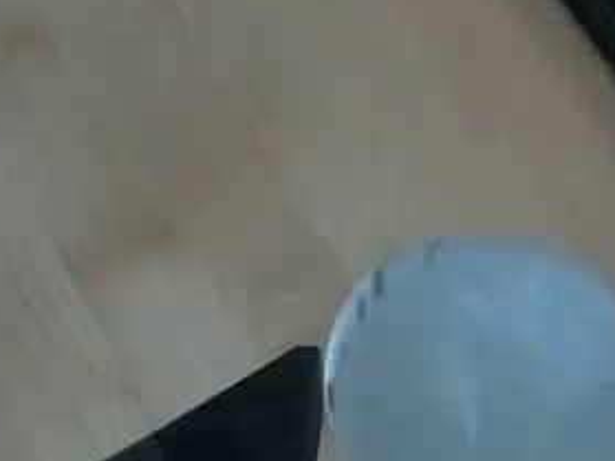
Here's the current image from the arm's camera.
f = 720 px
distance from camera to the surface at (3, 367)? (Unit: inches) 10.7
The surface at (29, 106) is less than 20 inches from camera, true? yes
Which sits in front relative to the camera, the surface at (137, 431) or the surface at (208, 437)? surface at (208, 437)
What distance separates the surface at (60, 345) from the camera? (Unit: inches) 10.6
